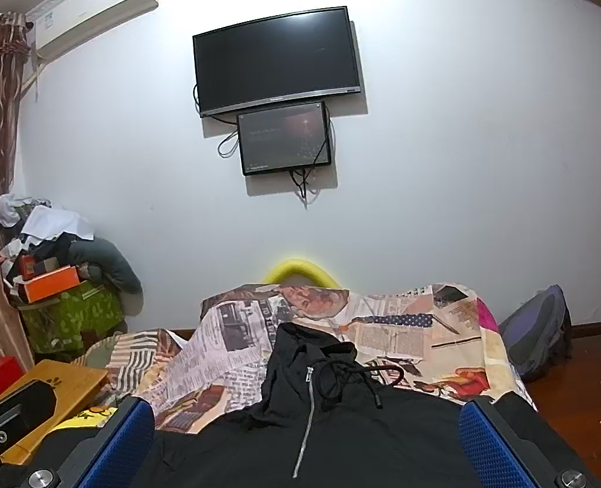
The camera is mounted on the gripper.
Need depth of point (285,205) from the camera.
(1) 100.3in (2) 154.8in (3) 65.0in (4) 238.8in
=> 3
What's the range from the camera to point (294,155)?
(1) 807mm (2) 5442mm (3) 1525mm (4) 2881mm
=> 3
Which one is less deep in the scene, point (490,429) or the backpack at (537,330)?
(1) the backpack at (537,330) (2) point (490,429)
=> 2
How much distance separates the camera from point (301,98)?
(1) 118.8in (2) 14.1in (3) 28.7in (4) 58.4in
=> 4
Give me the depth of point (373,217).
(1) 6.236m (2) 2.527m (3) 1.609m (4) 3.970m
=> 3
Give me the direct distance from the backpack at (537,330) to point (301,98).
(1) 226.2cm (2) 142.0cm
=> 2
